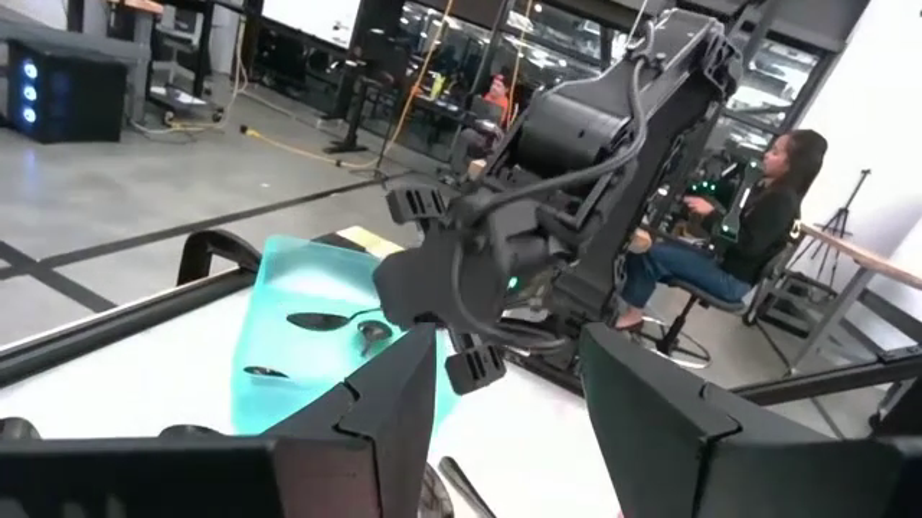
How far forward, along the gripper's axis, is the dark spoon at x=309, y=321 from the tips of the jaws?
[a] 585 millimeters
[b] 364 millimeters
b

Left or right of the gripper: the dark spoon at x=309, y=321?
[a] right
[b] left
b

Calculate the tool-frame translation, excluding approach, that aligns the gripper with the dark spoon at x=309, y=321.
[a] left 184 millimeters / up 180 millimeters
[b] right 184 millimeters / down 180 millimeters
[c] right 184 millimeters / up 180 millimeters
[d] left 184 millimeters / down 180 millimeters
d

